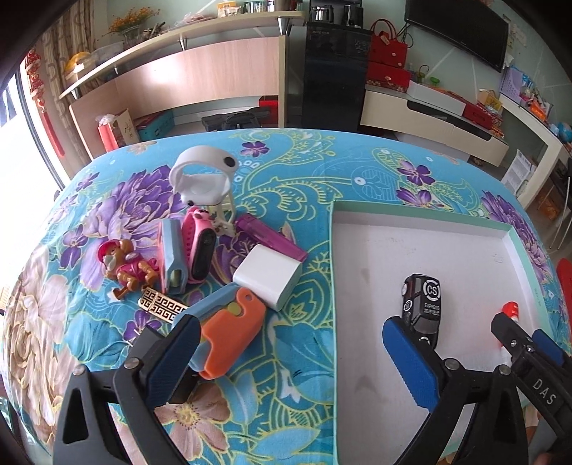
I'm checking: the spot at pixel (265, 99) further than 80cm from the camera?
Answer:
yes
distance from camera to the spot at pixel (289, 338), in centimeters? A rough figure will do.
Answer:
Its depth is about 16cm.
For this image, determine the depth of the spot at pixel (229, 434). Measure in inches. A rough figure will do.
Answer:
5in from the camera.
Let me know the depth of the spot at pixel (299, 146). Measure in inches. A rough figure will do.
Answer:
It's roughly 12in from the lens.
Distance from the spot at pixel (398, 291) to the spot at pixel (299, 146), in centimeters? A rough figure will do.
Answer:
Just about 25cm.
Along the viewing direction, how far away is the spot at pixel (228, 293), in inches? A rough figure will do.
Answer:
About 6in.
